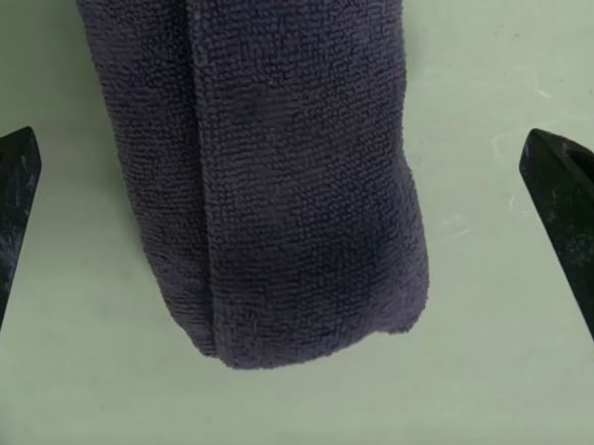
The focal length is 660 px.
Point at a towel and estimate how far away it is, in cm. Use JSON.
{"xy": [279, 101], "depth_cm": 11.8}
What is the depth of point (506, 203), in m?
0.173
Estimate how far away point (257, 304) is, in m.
0.130
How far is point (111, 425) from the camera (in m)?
0.184
